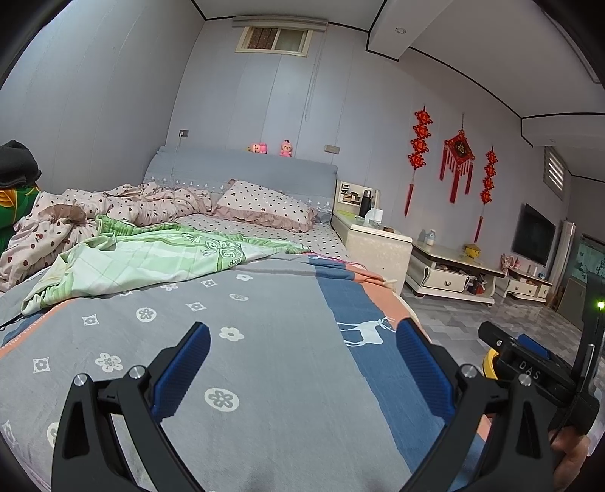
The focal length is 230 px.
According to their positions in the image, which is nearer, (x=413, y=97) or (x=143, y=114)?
(x=143, y=114)

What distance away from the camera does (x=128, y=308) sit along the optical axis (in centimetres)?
37.8

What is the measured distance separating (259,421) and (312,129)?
99.47 inches

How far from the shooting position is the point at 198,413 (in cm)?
22.0

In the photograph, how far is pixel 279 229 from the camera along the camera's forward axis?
1.689m

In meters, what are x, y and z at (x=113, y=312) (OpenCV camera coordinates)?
(-0.386, 0.110, 0.348)

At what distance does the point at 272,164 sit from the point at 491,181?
2.955 m

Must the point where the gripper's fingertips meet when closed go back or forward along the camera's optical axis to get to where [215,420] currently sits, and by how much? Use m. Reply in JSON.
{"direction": "forward", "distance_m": 0.088}

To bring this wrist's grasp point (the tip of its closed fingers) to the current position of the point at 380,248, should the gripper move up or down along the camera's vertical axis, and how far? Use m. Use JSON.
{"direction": "up", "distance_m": 0.099}

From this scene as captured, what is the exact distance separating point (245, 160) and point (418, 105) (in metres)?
2.118

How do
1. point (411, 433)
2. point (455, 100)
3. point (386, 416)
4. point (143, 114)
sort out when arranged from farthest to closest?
point (455, 100)
point (143, 114)
point (386, 416)
point (411, 433)

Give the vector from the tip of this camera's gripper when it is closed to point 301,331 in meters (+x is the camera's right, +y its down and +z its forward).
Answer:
(-0.001, 0.114, 0.325)

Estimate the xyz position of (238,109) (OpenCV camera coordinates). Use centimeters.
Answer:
(-70.7, -163.2, 211.6)

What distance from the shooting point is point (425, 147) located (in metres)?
2.236

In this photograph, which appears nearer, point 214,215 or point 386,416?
point 386,416

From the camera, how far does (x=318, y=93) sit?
2.071 m

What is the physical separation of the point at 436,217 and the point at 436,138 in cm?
98.6

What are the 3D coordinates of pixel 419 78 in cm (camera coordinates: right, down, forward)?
(143.0, -220.9, 193.7)

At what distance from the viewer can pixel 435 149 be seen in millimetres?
2236

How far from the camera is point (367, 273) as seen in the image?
0.779 meters

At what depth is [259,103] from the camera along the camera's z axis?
2100mm

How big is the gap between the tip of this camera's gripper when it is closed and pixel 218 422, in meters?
0.211

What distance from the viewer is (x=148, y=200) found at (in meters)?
1.398

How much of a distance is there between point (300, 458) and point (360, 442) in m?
0.078

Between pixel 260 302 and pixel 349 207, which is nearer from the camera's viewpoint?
pixel 260 302

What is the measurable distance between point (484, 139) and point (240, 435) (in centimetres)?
369.9

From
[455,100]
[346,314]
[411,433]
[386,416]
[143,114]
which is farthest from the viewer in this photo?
[455,100]
